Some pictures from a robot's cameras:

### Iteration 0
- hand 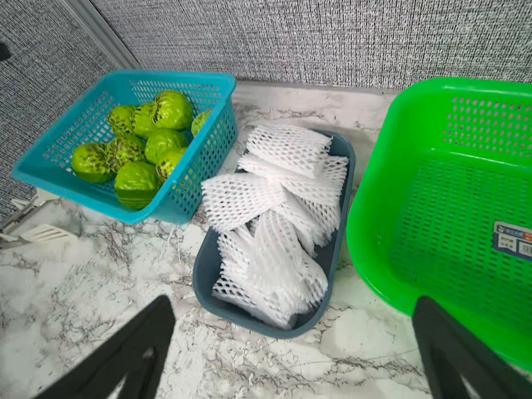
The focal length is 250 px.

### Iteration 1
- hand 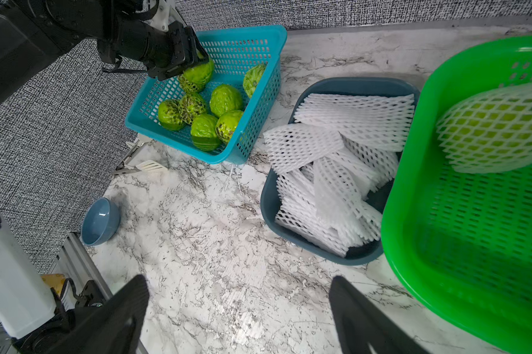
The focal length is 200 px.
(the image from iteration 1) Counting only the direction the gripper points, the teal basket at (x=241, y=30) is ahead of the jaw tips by 417 mm.

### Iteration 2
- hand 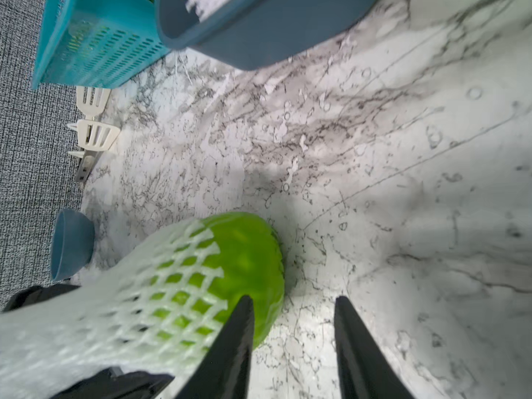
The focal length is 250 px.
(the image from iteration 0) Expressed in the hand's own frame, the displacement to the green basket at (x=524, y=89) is 254 mm to the right, 43 mm up and 225 mm forward.
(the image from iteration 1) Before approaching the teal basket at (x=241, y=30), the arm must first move 4 mm to the left and 148 mm up.
